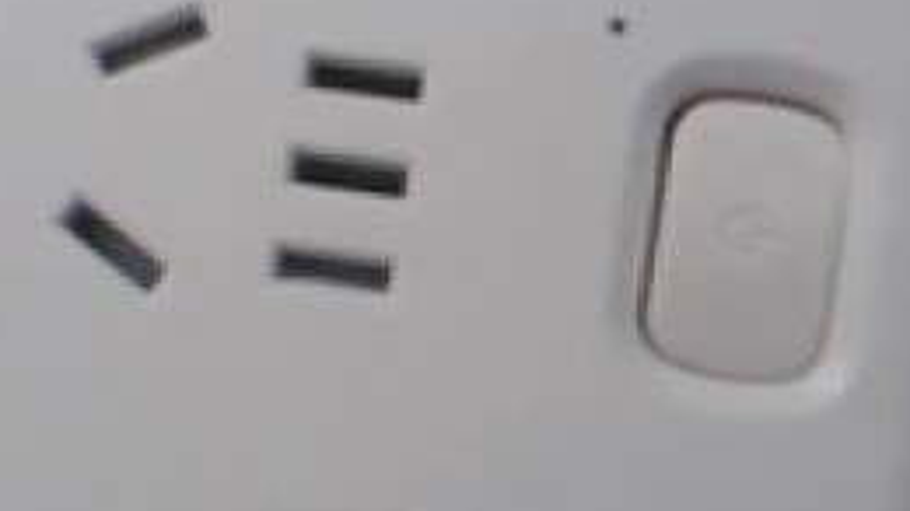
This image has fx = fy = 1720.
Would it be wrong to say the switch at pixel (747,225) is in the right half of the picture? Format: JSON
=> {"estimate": "no"}
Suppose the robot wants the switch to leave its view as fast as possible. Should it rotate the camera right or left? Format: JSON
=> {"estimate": "left"}
